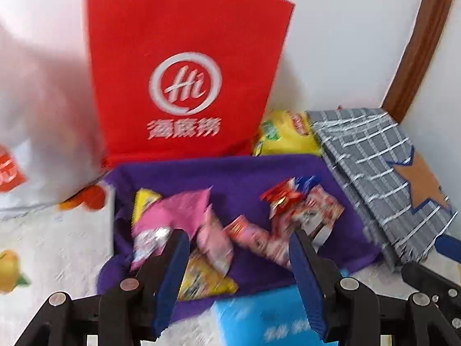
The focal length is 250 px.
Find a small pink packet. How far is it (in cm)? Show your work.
Position in the image: (214, 242)
Edge pixels: (199, 249), (227, 234)
Size in the image = √((227 − 199)² + (249 − 234)²) = 32 px
Real size ≈ 3.4 cm
Depth = focal length × real size / size in the image = 250 × 3.4 / 32 = 26.6 cm
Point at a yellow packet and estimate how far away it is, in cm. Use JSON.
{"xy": [285, 133], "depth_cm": 43.9}
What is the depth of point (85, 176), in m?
0.322
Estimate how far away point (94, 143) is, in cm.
34.0
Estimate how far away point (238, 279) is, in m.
0.286
